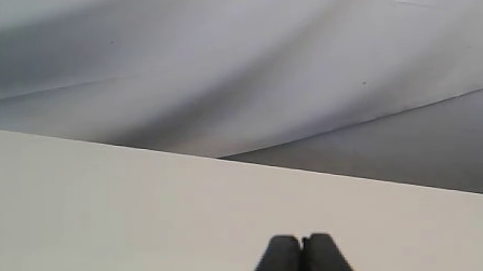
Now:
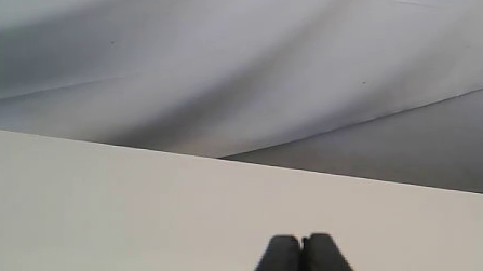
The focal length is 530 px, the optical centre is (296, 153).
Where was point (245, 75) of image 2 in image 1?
[245, 75]
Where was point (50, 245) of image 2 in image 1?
[49, 245]
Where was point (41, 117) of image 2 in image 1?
[41, 117]
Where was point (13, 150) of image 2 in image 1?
[12, 150]
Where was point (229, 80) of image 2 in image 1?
[229, 80]
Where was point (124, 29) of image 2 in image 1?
[124, 29]
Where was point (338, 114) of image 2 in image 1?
[338, 115]
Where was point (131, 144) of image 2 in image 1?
[130, 144]
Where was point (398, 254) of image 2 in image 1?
[398, 254]
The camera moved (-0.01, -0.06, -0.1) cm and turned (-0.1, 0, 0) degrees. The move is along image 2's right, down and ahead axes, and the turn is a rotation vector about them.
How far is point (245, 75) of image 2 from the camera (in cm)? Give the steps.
In image 1: (245, 75)
Lens distortion: small
Corrected for the turn = (245, 75) rotated by (0.1, 0, 0) degrees = (245, 74)
Shift in y = 74 − 75 = -1 px, too small to triangulate
Depth ≈ 86.9 cm
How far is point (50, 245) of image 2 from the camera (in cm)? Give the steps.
In image 1: (49, 245)
Lens distortion: small
Corrected for the turn = (49, 245) rotated by (0.1, 0, 0) degrees = (49, 244)
Shift in x = 49 − 50 = -1 px, too small to triangulate
Depth ≈ 46.9 cm
